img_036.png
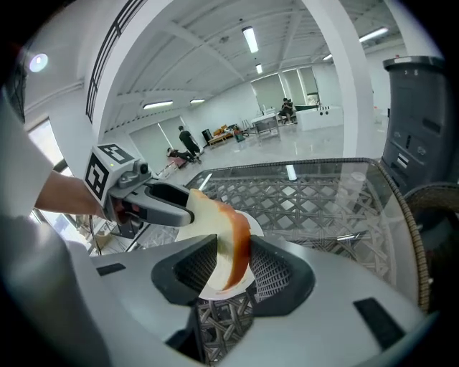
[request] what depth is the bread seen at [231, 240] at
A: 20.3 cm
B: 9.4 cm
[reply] B
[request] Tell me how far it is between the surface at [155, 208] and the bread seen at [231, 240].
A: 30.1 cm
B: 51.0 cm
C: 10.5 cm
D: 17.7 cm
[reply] C
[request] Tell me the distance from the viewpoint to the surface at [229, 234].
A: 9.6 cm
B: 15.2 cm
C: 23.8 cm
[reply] A
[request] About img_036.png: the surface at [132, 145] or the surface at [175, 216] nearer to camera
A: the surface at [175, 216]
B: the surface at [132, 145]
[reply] A
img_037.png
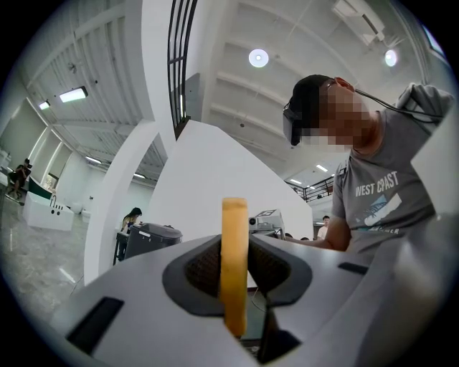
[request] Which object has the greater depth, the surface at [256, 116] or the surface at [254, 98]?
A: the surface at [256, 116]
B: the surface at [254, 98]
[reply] A
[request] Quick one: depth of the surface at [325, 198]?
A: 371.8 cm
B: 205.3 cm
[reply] A
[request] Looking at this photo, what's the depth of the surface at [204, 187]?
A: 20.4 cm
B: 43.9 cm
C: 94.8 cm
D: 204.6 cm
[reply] D
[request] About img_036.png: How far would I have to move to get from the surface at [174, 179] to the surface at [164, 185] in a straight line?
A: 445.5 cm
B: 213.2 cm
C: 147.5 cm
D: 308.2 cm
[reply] A
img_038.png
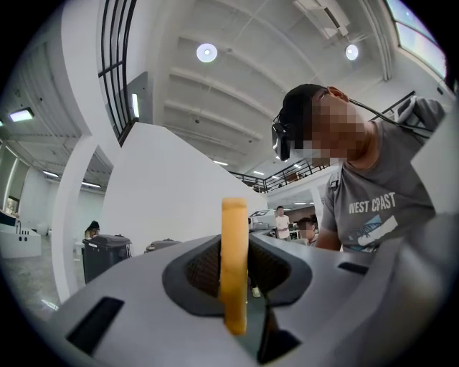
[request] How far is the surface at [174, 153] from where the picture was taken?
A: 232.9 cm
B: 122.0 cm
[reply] A
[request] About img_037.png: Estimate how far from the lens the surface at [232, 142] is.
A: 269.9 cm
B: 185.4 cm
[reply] A
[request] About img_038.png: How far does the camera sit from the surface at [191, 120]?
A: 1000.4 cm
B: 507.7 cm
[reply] B
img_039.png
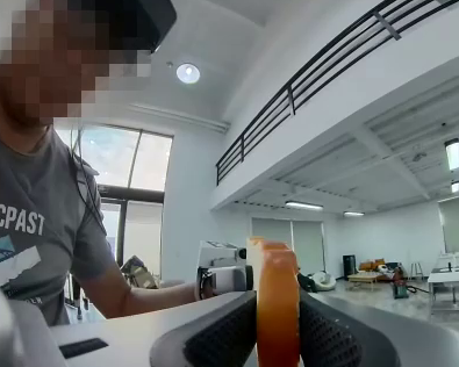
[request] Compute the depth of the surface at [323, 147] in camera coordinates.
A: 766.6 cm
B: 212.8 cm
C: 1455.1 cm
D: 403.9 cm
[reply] B
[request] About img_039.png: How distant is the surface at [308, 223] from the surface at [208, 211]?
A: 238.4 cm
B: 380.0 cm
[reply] B
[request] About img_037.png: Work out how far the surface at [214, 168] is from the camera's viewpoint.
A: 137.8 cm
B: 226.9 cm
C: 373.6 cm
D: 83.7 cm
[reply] B
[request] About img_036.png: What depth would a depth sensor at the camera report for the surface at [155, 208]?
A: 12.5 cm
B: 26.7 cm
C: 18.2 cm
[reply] A
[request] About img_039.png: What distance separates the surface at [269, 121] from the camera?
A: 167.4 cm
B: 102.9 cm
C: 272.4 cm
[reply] C
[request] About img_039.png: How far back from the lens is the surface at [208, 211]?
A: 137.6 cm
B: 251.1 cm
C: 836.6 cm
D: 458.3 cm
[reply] D
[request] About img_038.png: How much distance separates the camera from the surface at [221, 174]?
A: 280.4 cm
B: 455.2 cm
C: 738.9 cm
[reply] A
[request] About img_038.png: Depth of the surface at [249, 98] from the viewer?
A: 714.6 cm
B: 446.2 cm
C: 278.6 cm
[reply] B
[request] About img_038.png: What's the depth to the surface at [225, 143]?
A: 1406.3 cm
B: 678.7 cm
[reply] B
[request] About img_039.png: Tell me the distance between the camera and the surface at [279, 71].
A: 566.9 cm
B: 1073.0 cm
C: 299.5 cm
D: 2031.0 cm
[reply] C
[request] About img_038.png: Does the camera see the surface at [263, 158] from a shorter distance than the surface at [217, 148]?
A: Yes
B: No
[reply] B
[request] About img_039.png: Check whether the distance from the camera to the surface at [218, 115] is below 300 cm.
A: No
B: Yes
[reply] A
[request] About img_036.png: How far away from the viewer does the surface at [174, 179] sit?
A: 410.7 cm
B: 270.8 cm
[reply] A
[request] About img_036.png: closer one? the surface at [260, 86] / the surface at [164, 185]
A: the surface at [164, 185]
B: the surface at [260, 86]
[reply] A
